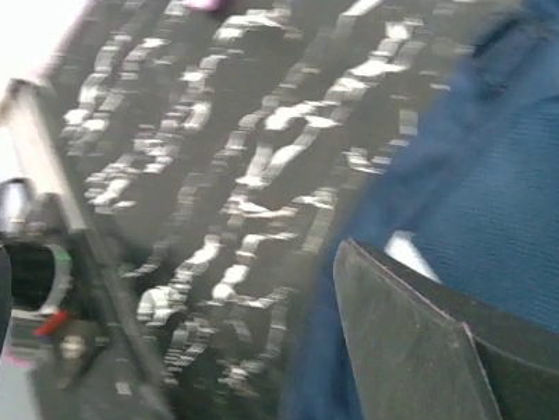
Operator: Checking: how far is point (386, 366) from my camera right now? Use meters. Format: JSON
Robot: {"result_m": 0.117}
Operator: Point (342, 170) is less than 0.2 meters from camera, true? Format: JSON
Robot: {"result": false}
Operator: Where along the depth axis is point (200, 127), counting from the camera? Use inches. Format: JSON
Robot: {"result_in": 18.7}
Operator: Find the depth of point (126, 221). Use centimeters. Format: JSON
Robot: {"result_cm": 50.4}
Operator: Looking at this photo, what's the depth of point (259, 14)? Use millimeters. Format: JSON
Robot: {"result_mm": 463}
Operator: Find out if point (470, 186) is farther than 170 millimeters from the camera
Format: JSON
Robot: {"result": true}
